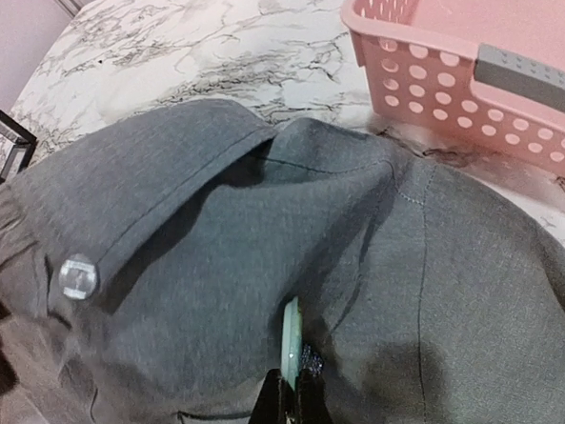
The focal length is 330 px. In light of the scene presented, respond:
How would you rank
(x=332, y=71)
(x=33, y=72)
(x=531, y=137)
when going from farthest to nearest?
(x=33, y=72) → (x=332, y=71) → (x=531, y=137)

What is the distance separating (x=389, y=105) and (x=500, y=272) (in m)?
0.113

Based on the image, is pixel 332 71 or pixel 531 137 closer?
pixel 531 137

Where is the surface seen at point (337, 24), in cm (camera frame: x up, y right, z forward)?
(16.0, 4.7, 24.3)

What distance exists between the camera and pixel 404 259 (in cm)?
15.1

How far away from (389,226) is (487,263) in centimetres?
5.6

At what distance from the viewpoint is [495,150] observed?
0.535 ft

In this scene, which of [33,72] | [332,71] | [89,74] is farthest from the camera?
[33,72]

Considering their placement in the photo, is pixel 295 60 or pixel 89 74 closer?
pixel 295 60

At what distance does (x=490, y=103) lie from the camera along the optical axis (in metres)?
0.129

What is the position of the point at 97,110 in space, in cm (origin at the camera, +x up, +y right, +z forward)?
(11.2, -20.3, 30.6)

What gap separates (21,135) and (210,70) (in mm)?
272

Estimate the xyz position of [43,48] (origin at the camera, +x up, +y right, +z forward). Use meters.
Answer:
(0.339, -0.494, 0.486)

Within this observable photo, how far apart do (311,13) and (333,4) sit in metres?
0.024

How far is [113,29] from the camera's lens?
381 mm

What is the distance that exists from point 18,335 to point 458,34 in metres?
0.407

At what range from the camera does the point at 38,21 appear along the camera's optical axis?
0.453 m

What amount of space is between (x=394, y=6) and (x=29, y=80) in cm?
62.2

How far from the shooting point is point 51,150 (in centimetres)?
31.3

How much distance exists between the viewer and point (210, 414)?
0.140 metres

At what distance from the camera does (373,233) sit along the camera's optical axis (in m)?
0.155

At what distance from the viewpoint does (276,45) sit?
9.96 inches

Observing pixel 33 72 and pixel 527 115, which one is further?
pixel 33 72
